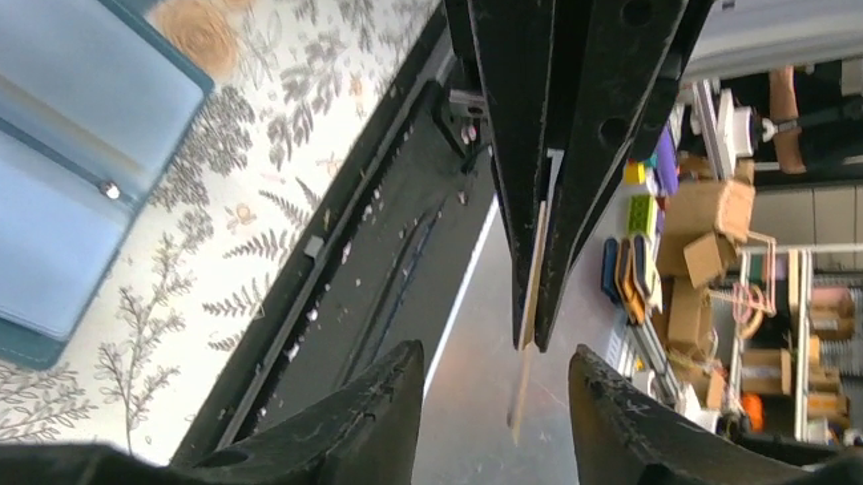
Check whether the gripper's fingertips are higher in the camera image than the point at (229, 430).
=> Yes.
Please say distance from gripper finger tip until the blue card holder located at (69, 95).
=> About 9 inches.
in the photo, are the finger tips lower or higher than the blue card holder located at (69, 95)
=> Lower.
